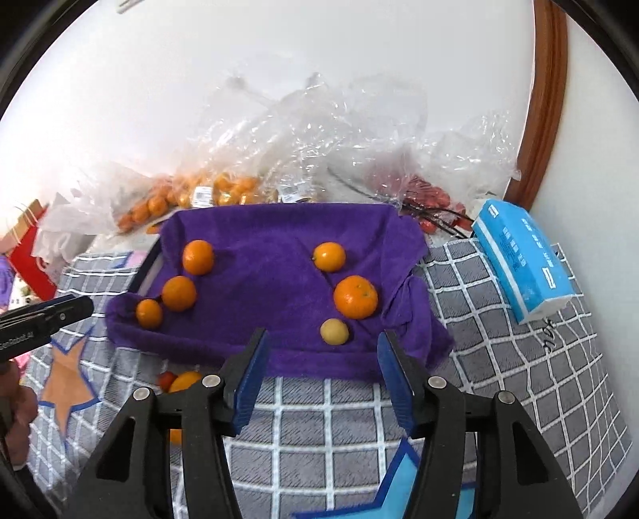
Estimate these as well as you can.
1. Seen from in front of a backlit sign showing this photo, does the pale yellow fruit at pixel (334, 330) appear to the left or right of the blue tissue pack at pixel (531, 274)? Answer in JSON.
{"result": "left"}
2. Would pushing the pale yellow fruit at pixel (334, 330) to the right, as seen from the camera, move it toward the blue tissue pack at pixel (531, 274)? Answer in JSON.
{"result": "yes"}
